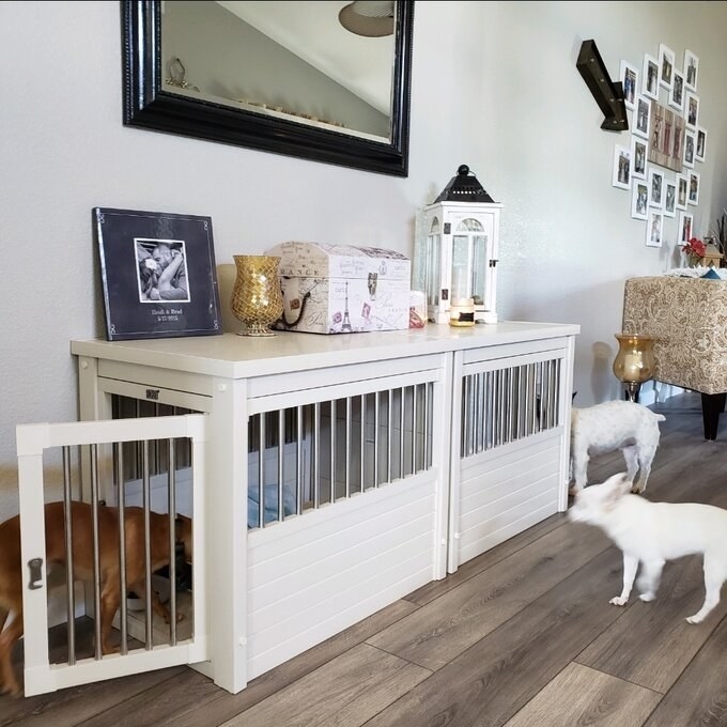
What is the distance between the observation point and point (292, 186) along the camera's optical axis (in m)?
1.76

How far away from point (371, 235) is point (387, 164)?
7.9 inches

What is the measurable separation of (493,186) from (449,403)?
1.16m

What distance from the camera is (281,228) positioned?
175 centimetres

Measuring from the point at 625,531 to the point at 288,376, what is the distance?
0.73 meters

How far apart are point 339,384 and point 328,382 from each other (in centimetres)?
3

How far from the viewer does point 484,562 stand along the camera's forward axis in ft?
5.59

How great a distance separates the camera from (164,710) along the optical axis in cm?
110

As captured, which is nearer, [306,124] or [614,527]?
[614,527]

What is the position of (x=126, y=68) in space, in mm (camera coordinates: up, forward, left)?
(539, 1356, 433)

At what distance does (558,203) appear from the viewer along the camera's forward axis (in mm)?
2867

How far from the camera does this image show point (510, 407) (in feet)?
5.98

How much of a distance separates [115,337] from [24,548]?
44 centimetres

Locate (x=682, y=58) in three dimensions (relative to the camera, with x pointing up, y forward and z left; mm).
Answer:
(1593, 3869, -1666)

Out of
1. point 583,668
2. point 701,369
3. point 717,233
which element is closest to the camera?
point 583,668

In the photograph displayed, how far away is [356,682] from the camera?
119 centimetres

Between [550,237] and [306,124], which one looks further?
[550,237]

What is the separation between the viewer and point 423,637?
1345 mm

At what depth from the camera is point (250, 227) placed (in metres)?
1.67

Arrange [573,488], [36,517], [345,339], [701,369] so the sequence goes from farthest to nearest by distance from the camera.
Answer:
[701,369]
[573,488]
[345,339]
[36,517]

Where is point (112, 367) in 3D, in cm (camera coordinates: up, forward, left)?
(-1, 130, 44)

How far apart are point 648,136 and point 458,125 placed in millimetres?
1700

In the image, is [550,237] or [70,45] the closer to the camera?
[70,45]
